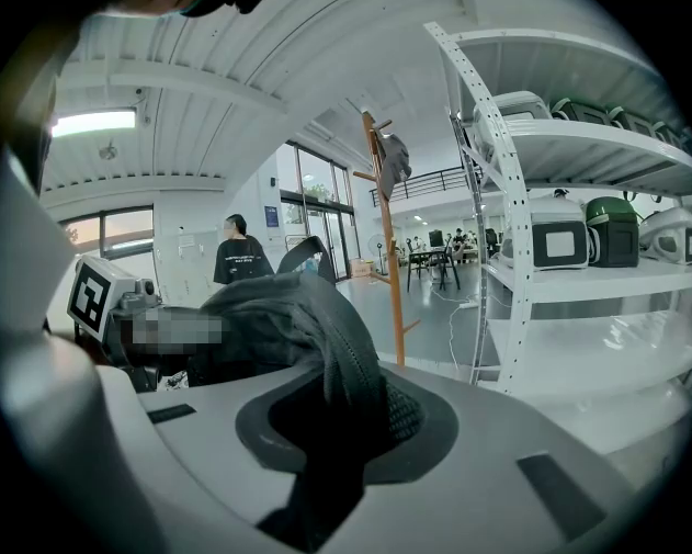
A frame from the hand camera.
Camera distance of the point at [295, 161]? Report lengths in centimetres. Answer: The point at [295, 161] is at a depth of 401.9 centimetres.
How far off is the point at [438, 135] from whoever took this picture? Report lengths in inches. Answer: Seen from the camera, the point at [438, 135] lies at a depth of 161.9 inches.
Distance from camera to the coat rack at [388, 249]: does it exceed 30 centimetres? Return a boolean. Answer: True
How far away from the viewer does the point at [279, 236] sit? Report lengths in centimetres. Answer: The camera sees the point at [279, 236] at a depth of 337.5 centimetres.
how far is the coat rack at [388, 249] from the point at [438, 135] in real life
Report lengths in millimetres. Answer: A string stretched from the point at [438, 135] to the coat rack at [388, 249] would measure 6536 millimetres.
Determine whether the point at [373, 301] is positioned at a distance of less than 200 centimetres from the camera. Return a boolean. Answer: False
